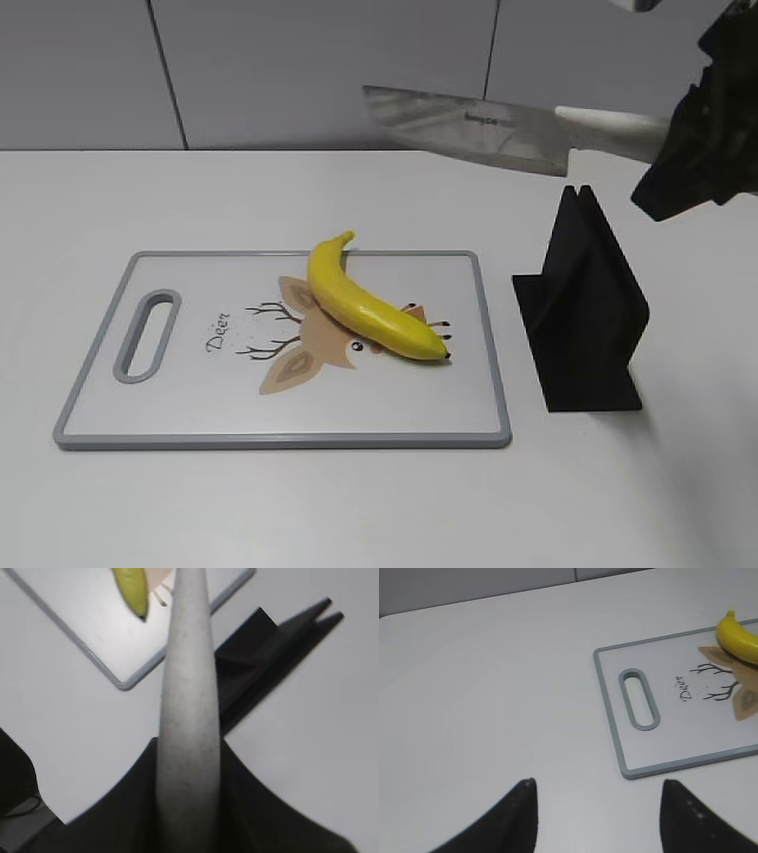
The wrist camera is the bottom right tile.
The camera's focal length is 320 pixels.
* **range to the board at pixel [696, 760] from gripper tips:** 291 mm
